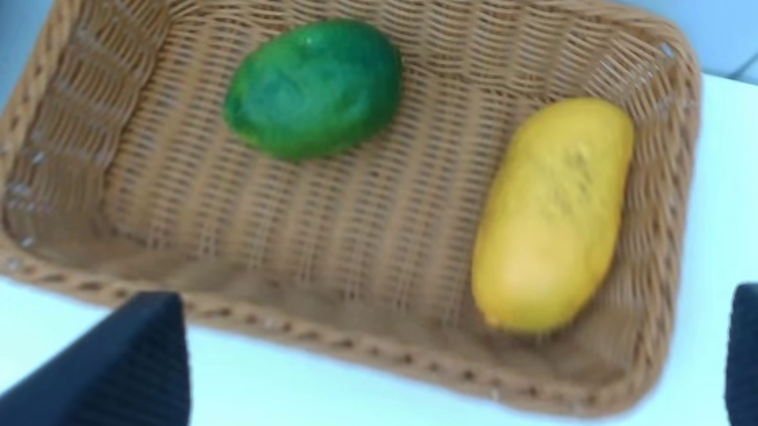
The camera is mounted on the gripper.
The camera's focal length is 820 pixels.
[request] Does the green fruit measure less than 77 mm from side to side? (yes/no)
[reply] yes
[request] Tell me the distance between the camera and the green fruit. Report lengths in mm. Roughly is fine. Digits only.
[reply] 373
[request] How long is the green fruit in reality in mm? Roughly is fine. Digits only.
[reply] 88
